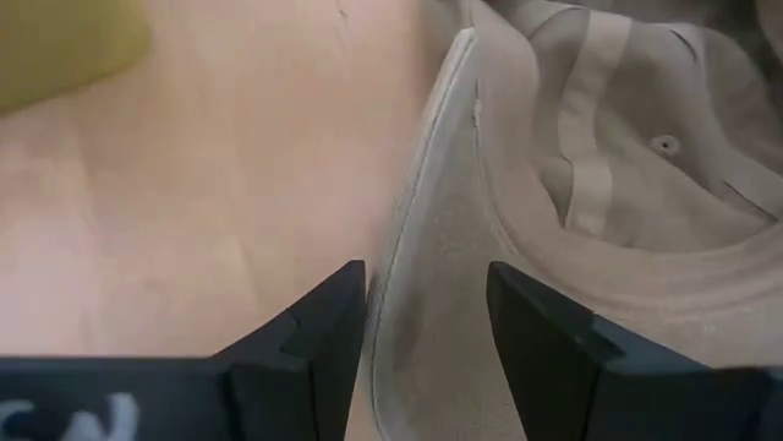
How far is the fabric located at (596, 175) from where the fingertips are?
Roughly 0.087 meters

